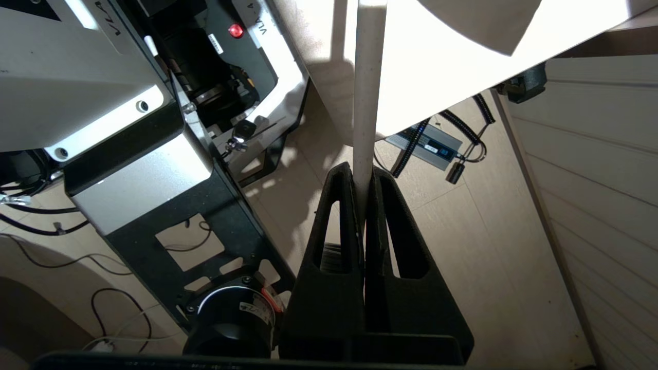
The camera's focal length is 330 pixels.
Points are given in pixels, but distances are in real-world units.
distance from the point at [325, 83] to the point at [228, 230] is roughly 0.214 m
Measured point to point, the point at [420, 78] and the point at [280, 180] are 0.879 m apart.
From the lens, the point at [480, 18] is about 0.222 m away.
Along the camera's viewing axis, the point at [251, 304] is 0.358 m out.
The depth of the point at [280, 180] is 1.082 m.
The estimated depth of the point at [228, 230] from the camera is 0.376 m.
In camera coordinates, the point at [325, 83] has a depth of 0.245 m.
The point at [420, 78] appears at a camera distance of 0.234 m.
